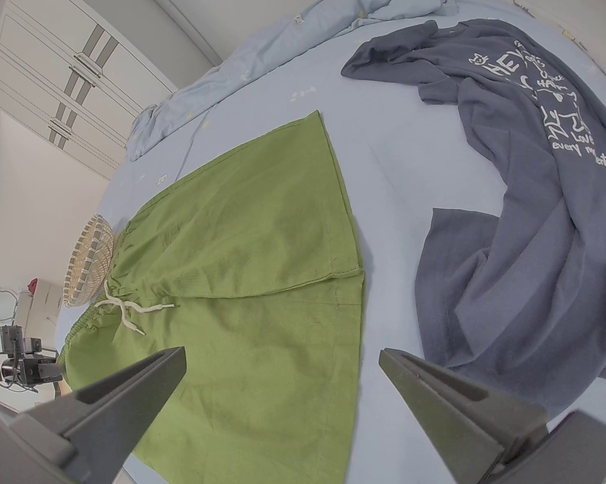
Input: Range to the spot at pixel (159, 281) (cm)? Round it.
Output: roughly 23 cm
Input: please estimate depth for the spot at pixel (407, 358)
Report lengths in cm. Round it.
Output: roughly 8 cm
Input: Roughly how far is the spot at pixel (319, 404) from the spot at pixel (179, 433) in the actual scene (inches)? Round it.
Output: roughly 7 in
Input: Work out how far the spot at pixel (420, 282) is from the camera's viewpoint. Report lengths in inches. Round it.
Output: roughly 6 in
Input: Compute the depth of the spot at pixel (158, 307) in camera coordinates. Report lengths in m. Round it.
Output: roughly 0.25 m
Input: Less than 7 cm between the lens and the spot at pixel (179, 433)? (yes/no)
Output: no
